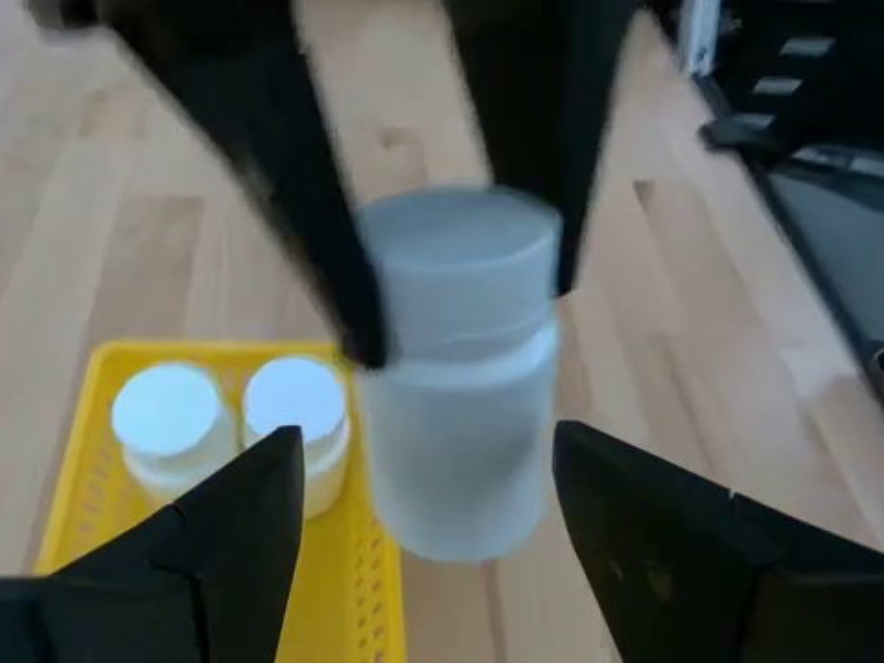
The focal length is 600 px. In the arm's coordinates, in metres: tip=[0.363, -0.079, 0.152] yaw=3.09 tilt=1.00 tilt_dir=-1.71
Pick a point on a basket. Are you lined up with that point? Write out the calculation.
Basket: pixel (341, 625)
Where the gripper would land if lowered straight down: (424, 441)
Error right in the image ≈ -0.002 m
Error up in the image ≈ 0.000 m
Image right, in the arm's axes = (cos(yaw), sin(yaw)) = (cos(3.09), sin(3.09)) = (-0.999, 0.052)
Image up, in the arm's axes = (-sin(yaw), cos(yaw)) = (-0.052, -0.999)
Move = error right × image right + error up × image up = -0.002 × (-0.999, 0.052) + 0.000 × (-0.052, -0.999) = (0.002, 0.000) m
New position = tip + move = (0.363, -0.079) + (0.002, 0.000) = (0.365, -0.079) m
Length of the move = √(0.002² + 0.000²) = 0.002 m
Lined up (within 0.02 m)? 0.002 < 0.02, so yes
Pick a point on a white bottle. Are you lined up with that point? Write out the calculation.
White bottle: pixel (465, 242)
Where the gripper would land if lowered straight down: (424, 441)
Error right in the image ≈ 0.002 m
Error up in the image ≈ 0.019 m
Image right, in the arm's axes = (cos(yaw), sin(yaw)) = (cos(3.09), sin(3.09)) = (-0.999, 0.052)
Image up, in the arm's axes = (-sin(yaw), cos(yaw)) = (-0.052, -0.999)
Move = error right × image right + error up × image up = 0.002 × (-0.999, 0.052) + 0.019 × (-0.052, -0.999) = (-0.003, -0.019) m
New position = tip + move = (0.363, -0.079) + (-0.003, -0.019) = (0.360, -0.098) m
Length of the move = √((-0.003)² + (-0.019)²) = 0.019 m
Lined up (within 0.02 m)? 0.019 < 0.02, so yes
